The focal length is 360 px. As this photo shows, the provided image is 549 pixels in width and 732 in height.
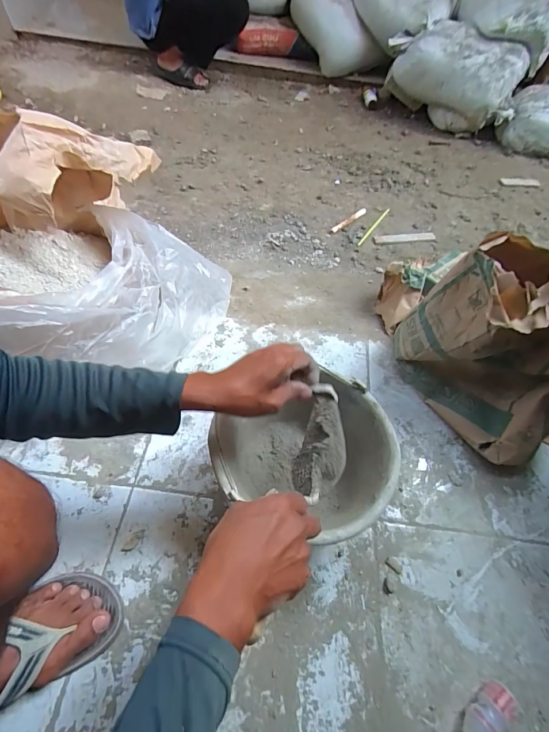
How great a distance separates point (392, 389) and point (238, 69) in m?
1.74

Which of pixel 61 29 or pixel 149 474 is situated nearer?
pixel 149 474

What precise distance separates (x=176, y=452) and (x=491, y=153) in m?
1.58

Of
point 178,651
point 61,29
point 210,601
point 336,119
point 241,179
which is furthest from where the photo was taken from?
point 61,29

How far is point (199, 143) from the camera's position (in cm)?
141.9

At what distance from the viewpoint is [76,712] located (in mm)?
431

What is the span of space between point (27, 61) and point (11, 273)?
1849 millimetres

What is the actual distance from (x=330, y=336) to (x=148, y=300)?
389 mm

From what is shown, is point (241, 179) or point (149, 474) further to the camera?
point (241, 179)

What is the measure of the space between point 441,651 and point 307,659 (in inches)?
7.31

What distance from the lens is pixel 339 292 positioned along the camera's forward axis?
93.0cm

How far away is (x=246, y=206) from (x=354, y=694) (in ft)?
3.98

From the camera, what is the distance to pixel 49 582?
48.5cm

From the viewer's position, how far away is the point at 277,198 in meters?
1.21

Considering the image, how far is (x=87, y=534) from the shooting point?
540 mm

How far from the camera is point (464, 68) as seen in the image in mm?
1271

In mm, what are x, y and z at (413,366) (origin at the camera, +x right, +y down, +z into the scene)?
(274, 2, 703)

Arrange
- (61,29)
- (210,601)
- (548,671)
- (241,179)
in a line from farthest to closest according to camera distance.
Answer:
1. (61,29)
2. (241,179)
3. (548,671)
4. (210,601)

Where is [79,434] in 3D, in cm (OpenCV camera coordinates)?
(-21.9, 7.7, 40.1)

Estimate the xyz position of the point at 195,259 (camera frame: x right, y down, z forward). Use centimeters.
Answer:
(-17.5, -23.6, 79.4)

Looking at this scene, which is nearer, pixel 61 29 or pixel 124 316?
pixel 124 316

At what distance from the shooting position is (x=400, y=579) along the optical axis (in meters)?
0.53

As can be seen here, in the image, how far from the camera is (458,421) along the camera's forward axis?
66.0 cm
